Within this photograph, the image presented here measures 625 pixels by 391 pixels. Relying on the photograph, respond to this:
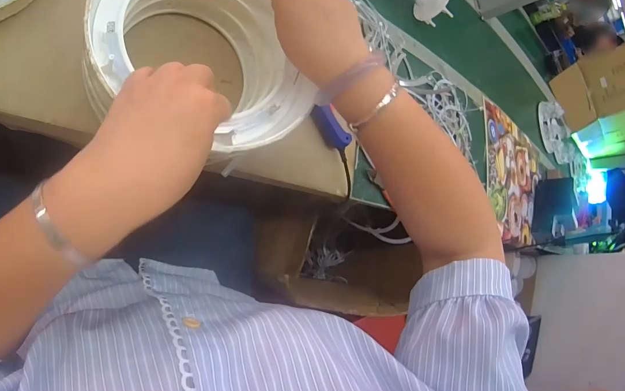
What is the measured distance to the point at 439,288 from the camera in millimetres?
273

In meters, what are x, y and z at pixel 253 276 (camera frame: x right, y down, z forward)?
(-0.096, 0.138, 0.587)

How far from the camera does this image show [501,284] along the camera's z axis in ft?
0.85

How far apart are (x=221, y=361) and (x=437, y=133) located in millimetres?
225

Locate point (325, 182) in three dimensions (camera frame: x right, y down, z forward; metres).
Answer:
(0.017, -0.017, 0.470)

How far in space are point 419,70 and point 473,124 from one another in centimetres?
18.5

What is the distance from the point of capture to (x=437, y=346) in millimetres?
232

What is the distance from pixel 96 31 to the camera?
0.22 metres

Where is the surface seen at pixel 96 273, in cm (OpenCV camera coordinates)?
(-25.1, 9.7, 35.8)

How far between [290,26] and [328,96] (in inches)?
2.56

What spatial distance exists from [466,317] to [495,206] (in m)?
0.64

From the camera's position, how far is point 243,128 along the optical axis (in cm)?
30.1

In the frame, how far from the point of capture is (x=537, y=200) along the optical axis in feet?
3.09

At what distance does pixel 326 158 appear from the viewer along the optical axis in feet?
1.56

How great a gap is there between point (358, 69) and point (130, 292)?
281mm

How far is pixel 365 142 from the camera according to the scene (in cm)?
28.3

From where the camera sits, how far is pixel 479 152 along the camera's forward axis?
737 millimetres
